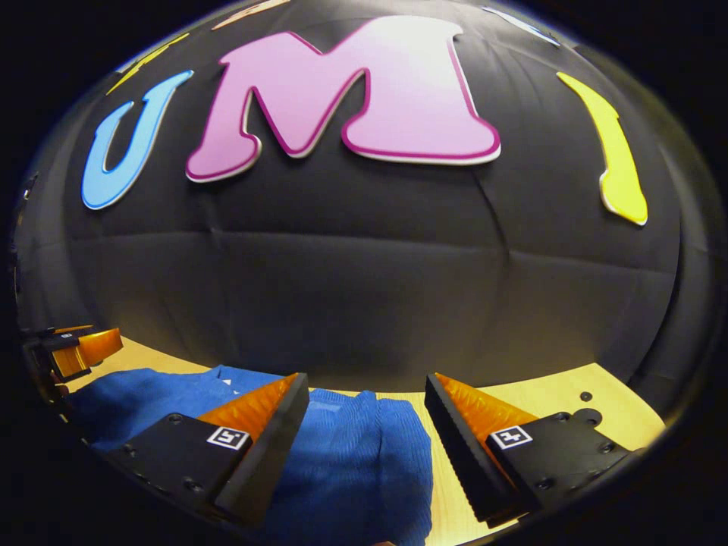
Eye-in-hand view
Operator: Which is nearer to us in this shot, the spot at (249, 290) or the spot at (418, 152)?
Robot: spot at (418, 152)
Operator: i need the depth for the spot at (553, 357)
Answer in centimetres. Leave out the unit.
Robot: 25.6
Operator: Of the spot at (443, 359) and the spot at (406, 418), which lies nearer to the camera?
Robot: spot at (406, 418)
